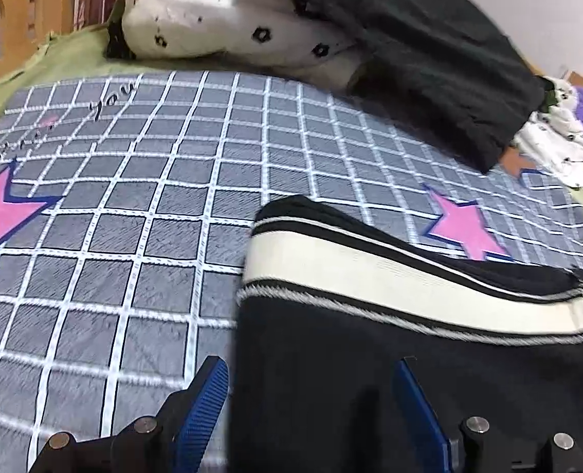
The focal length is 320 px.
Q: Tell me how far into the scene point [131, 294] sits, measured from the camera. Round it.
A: 17 centimetres
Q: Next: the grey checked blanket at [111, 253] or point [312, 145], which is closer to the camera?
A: The grey checked blanket at [111, 253]
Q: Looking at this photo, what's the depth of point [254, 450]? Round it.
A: 10 centimetres
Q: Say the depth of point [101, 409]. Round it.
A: 12 centimetres
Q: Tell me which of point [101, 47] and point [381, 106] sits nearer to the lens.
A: Point [381, 106]
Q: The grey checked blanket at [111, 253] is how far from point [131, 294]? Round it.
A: 4 centimetres
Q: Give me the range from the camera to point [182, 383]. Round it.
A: 14 centimetres
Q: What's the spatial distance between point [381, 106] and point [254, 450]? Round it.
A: 47 centimetres
